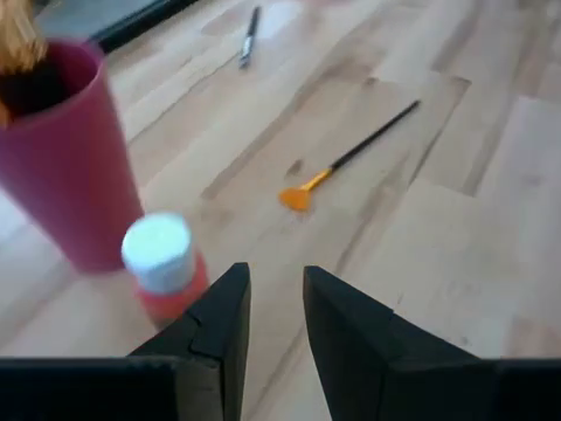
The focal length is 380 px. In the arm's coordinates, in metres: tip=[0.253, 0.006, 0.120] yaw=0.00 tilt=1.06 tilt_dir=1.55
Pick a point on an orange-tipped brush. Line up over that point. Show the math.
Orange-tipped brush: at (297, 194)
Going straight down, the gripper lands at: (254, 398)
Error right in the image ≈ 0.036 m
Error up in the image ≈ 0.144 m
Image right, in the arm's axes = (cos(yaw), sin(yaw)) = (cos(0.00), sin(0.00)) = (1.000, 0.000)
Image up, in the arm's axes = (-sin(yaw), cos(yaw)) = (0.000, 1.000)
Move = error right · image right + error up · image up = 0.036 · (1.000, 0.000) + 0.144 · (0.000, 1.000) = (0.036, 0.144) m
Target = tip + move = (0.253, 0.006) + (0.036, 0.144) = (0.289, 0.150) m
Distance to move = √(0.036² + 0.144²) = 0.148 m
Lined up already (within 0.02 m)? 0.148 ≥ 0.02, so no
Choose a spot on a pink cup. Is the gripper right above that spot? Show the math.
Pink cup: at (55, 159)
Going straight down, the gripper lands at: (254, 398)
Error right in the image ≈ -0.094 m
Error up in the image ≈ 0.073 m
Image right, in the arm's axes = (cos(yaw), sin(yaw)) = (cos(0.00), sin(0.00)) = (1.000, 0.000)
Image up, in the arm's axes = (-sin(yaw), cos(yaw)) = (0.000, 1.000)
Move = error right · image right + error up · image up = -0.094 · (1.000, 0.000) + 0.073 · (0.000, 1.000) = (-0.094, 0.073) m
Target = tip + move = (0.253, 0.006) + (-0.094, 0.073) = (0.159, 0.079) m
Distance to move = √((-0.094)² + 0.073²) = 0.119 m
Lined up (within 0.02 m)? 0.119 ≥ 0.02, so no
